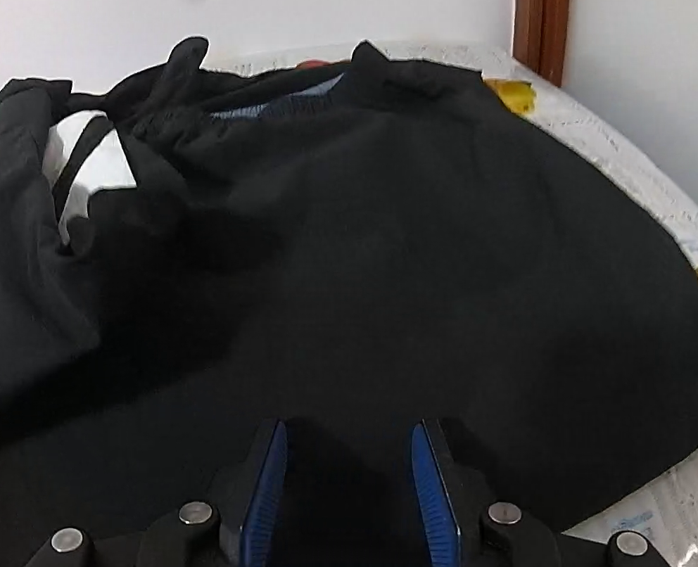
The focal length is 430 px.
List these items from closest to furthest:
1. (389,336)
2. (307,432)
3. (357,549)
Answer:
(357,549) < (307,432) < (389,336)

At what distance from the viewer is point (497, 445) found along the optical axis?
12.7 centimetres

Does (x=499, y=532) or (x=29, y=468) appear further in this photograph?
(x=29, y=468)

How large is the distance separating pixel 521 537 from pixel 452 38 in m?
0.584

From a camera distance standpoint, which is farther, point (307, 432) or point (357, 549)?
point (307, 432)

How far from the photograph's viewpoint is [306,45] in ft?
1.589

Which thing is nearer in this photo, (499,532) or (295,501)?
(499,532)

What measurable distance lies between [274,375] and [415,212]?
0.101 meters

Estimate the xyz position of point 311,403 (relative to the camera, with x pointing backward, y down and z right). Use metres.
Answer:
(-0.140, 0.040, -0.013)

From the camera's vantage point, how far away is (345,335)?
15.9cm

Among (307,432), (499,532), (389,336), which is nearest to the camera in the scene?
(499,532)

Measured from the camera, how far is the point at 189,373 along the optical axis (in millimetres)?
148

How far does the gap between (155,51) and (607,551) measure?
1.933 feet

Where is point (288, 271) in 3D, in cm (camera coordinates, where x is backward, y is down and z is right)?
(-17.9, -0.5, -2.5)

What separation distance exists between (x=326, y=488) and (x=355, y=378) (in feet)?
0.131

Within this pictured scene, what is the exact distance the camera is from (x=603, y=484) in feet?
0.390

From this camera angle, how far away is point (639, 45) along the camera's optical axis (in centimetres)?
31.2

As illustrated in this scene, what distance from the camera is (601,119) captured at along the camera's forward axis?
374 mm

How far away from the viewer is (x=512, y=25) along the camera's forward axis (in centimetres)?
49.1

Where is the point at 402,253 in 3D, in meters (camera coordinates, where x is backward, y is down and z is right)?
(-0.184, -0.013, 0.023)

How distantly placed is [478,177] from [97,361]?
0.201 m

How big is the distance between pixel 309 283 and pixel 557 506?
12.5cm

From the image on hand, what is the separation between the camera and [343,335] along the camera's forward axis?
15.9 cm
